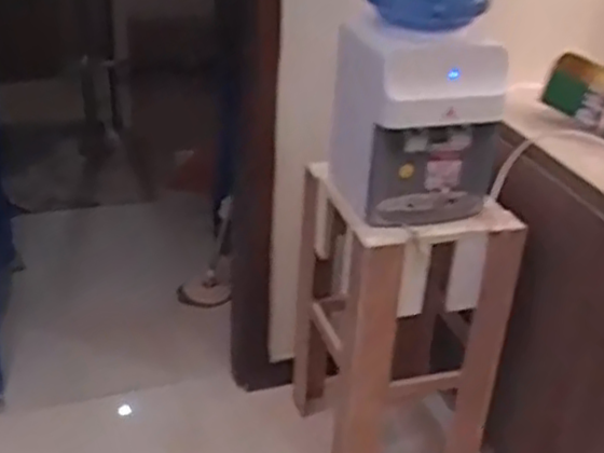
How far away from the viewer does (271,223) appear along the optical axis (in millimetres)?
2155

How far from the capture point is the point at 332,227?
1905 mm

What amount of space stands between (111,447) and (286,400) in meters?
0.50

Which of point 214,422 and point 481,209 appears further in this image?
point 214,422

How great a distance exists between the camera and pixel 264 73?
6.577ft

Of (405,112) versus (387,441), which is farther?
(387,441)

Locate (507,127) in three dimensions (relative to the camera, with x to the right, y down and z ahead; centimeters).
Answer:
(51.6, -24.9, 196.7)

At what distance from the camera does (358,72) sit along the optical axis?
1.63m

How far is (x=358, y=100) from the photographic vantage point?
5.404 feet

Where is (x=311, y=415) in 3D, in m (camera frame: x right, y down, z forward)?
(0.027, 0.538, 2.267)

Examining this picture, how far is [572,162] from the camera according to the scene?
1.81 meters

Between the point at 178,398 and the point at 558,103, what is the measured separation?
138.1 centimetres

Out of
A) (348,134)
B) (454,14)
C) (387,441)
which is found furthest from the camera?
(387,441)

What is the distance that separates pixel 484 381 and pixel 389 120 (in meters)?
0.73

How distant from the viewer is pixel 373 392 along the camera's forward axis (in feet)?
6.12

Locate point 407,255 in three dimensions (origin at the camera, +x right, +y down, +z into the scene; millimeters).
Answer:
(224, 61, 1680)

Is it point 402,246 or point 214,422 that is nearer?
point 402,246

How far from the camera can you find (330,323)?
202.2 cm

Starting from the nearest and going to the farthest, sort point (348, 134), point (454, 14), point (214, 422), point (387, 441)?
point (454, 14), point (348, 134), point (387, 441), point (214, 422)

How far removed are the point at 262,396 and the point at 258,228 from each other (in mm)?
527

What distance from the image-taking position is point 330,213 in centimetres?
189.4

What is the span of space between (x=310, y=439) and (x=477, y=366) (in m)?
0.59

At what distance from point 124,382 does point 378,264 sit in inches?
45.26
